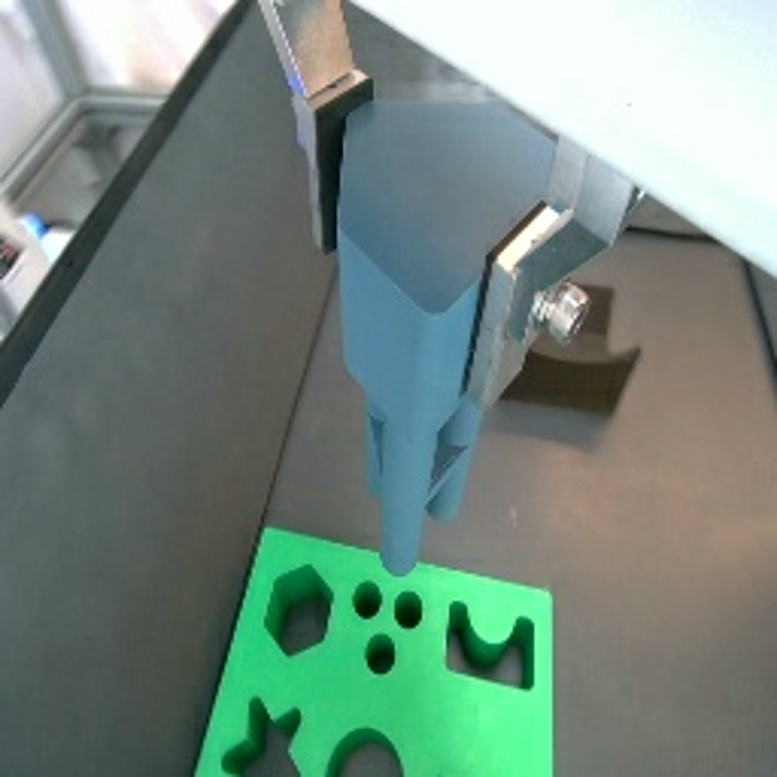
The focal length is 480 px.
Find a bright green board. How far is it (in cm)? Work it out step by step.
Position in the image: (514, 717)
Opposite edges: (229, 652), (550, 652)
Apparent size = 550 - 229 = 321 px
Real size ~ 23.4 cm
Depth = focal length * real size / apparent size = 480 * 23.4 / 321 = 35.0 cm
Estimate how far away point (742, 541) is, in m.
0.42
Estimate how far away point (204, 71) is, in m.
0.52
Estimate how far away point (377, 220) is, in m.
0.14
